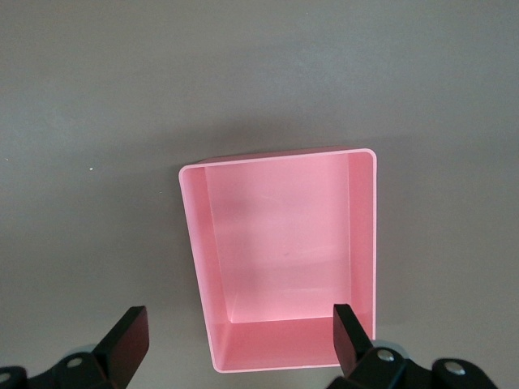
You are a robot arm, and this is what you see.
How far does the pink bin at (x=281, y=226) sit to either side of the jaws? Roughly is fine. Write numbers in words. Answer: Right by forty-seven millimetres.
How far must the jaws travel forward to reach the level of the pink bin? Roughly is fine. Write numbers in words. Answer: Three hundred forty-one millimetres.
